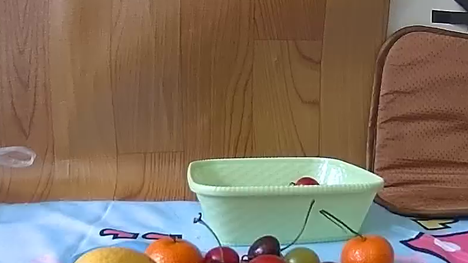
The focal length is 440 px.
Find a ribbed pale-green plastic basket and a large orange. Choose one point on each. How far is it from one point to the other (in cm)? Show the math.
Ribbed pale-green plastic basket: pixel (249, 200), depth ≈ 35.6 cm
Large orange: pixel (363, 253), depth ≈ 30.0 cm
Gap in the image plane ≈ 8.9 cm
Depth gap = 35.6 - 30.0 = 5.6 cm
Straight-line distance = √(gap in the image plane² + depth gap²) = √(8.9² + 5.6²) = 10.5 cm
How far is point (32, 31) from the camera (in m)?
0.490
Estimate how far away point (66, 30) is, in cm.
49.5
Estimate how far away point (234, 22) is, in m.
0.513
